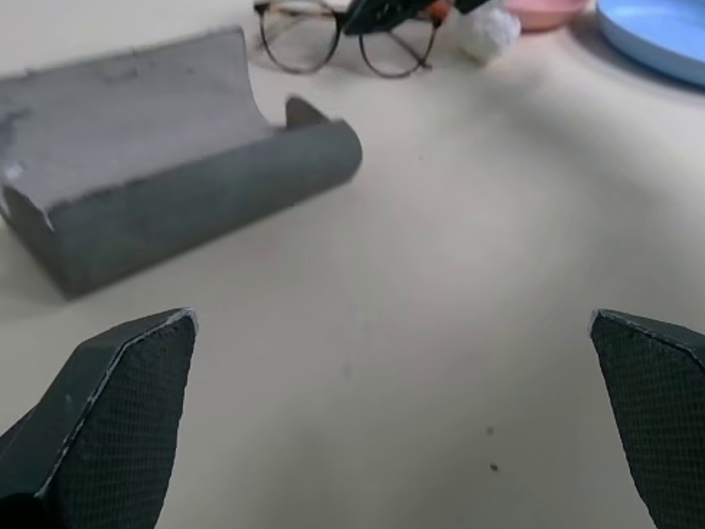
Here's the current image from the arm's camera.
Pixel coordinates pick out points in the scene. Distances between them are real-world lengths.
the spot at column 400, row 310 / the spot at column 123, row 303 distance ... 11.0 cm.
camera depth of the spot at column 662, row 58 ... 48.0 cm.
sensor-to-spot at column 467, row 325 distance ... 23.6 cm.
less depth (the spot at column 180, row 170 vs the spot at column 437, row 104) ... The spot at column 180, row 170.
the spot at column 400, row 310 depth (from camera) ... 23.6 cm.
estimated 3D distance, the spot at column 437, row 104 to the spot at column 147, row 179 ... 22.1 cm.
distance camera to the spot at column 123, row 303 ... 21.7 cm.
